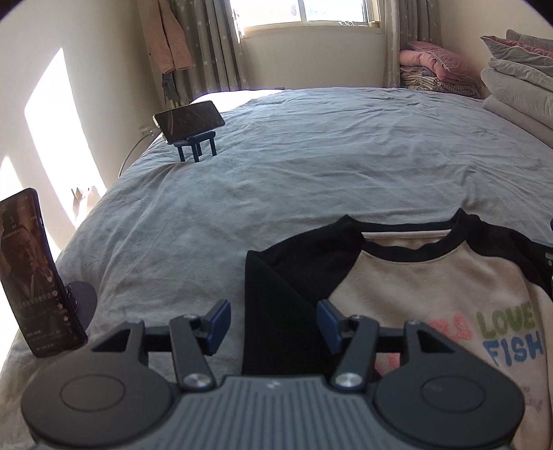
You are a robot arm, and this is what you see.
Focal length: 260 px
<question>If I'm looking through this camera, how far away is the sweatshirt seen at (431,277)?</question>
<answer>8.0 inches</answer>
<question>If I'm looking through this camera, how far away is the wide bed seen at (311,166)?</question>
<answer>15.9 inches</answer>
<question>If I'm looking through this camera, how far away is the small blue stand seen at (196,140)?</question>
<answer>19.0 inches</answer>
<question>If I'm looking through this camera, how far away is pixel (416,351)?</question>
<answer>2.7 inches</answer>
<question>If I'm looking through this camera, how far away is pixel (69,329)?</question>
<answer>7.4 inches</answer>
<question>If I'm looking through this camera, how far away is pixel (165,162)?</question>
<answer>20.0 inches</answer>
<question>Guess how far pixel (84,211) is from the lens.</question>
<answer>40.9 inches</answer>
